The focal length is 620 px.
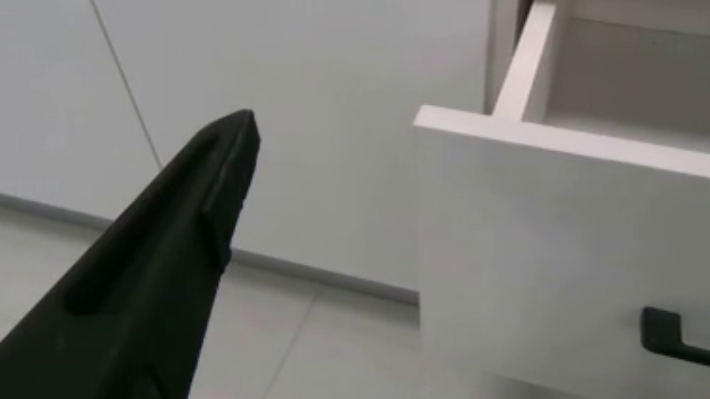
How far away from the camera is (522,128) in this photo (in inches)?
10.56

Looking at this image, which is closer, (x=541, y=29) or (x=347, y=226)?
(x=541, y=29)

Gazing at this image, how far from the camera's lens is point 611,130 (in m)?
0.53

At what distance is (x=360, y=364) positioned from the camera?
73.6 cm

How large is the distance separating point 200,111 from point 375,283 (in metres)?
0.29

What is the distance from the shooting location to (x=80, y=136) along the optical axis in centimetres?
70.8

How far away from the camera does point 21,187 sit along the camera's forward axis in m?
0.81

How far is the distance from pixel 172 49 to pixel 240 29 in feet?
0.26

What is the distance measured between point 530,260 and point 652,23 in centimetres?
42.1

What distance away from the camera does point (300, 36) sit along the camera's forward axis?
0.52 m

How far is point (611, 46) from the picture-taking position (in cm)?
58.8

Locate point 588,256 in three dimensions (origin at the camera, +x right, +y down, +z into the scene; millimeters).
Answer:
(116, 29, 293)

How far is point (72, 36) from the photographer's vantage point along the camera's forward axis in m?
0.61

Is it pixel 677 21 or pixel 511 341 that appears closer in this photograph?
pixel 511 341

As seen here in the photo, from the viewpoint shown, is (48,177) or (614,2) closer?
(614,2)

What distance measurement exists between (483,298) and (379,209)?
286mm

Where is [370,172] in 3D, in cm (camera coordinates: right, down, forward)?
(1.6, -2.6, 59.1)

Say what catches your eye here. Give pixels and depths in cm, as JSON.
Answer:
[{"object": "open drawer", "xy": [605, 271], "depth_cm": 29.6}]
